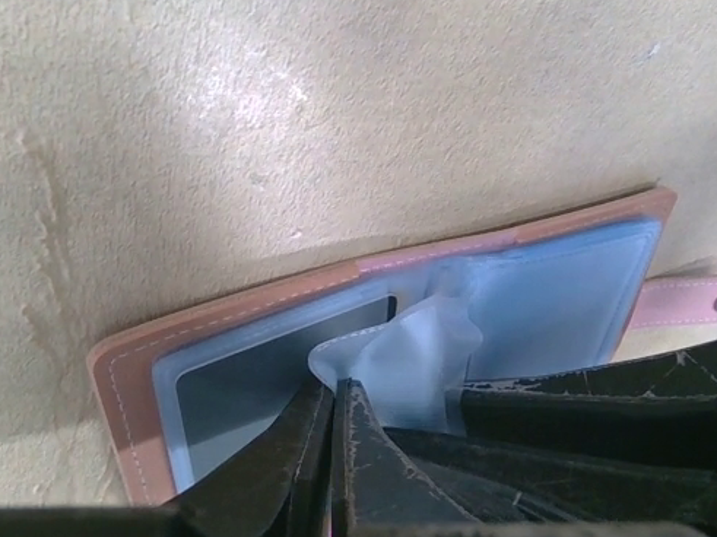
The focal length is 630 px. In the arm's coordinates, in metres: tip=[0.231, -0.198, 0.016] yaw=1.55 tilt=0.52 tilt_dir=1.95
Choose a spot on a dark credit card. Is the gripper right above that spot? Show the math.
Dark credit card: pixel (244, 391)
Going straight down, the gripper lands at: (318, 364)
Offset right in the image: about -0.020 m
Offset up in the image: about 0.006 m (measured in the arm's xy plane; from this camera angle, the point appears below the landing spot)
Image right, in the arm's axes = (cos(yaw), sin(yaw)) = (cos(1.55), sin(1.55)) = (0.021, 1.000)
Image up, in the arm's axes = (-sin(yaw), cos(yaw)) = (-1.000, 0.021)
Move = offset right * image right + offset up * image up = -0.020 * (0.021, 1.000) + 0.006 * (-1.000, 0.021) = (-0.006, -0.020) m
Goal = tip + move = (0.231, -0.198) + (-0.006, -0.020) = (0.225, -0.218) m
Distance to move = sqrt((-0.006)^2 + (-0.020)^2) = 0.021 m
Lined up (within 0.02 m)? 0.021 >= 0.02, so no
